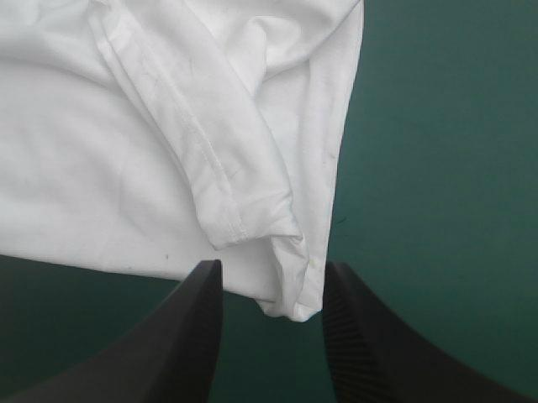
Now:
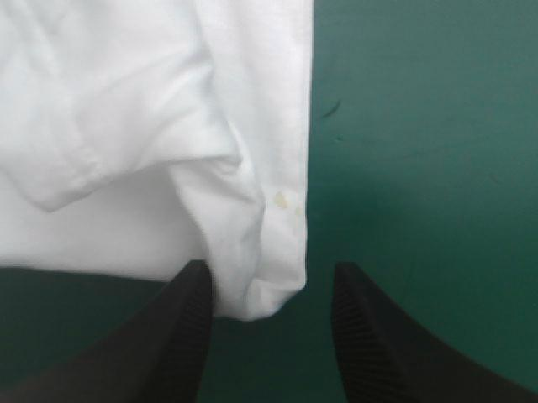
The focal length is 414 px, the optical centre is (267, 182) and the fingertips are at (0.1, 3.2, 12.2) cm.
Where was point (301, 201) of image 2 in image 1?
[323, 263]
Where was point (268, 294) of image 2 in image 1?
[302, 310]
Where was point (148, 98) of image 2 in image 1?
[269, 209]
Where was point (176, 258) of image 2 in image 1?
[259, 284]
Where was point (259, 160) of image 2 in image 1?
[306, 239]
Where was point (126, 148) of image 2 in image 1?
[258, 227]
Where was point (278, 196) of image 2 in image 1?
[312, 261]
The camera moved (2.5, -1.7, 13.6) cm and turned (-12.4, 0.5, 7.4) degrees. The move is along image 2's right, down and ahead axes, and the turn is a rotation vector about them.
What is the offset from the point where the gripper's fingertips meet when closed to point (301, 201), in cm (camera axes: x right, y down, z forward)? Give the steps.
Match in image 1: (323, 263)
Lens distortion: small
Without the rotation = (323, 263) rotated by (12.4, -0.5, -7.4) degrees = (322, 165)
Shift in y = 165 − 201 = -36 px
Pixels from centre = 165 − 182 = -17 px
Depth = (focal length × move down − pixels from centre × move ahead) / shift = (414 × (-1.7) − (-17) × 13.6) / (-36) = (-703.8 − (-231.2)) / (-36) = -472.6 / (-36) = 13.1 cm
Right of the camera = (x − centre x) × depth / focal length = (301 − 267) × 13.1 / 414 = 1.1 cm
Down from the camera = (y − centre y) × depth / focal length = (201 − 182) × 13.1 / 414 = 0.6 cm
From the fingertips = (right, down, depth) − fingertips = (1.1, 0.6, 13.1) − (0.1, 3.2, 12.2) = (1.0, -2.6, 0.9) cm
Between the fingers? no
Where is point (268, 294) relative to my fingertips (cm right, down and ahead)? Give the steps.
Match in image 1: (302, 310)
Lens distortion: small
Without the rotation = (302, 310) rotated by (12.4, -0.5, -7.4) degrees = (307, 212)
Shift in y = 212 − 294 = -82 px
Pixels from centre = 212 − 182 = 30 px
Depth = (focal length × move down − pixels from centre × move ahead) / shift = (414 × (-1.7) − 30 × 13.6) / (-82) = (-703.8 − 408) / (-82) = -1111.8 / (-82) = 13.6 cm
Right of the camera = (x − centre x) × depth / focal length = (268 − 267) × 13.6 / 414 = 0.0 cm
Down from the camera = (y − centre y) × depth / focal length = (294 − 182) × 13.6 / 414 = 3.7 cm
From the fingertips = (right, down, depth) − fingertips = (0.0, 3.7, 13.6) − (0.1, 3.2, 12.2) = (-0.1, 0.5, 1.4) cm
Between the fingers? maybe
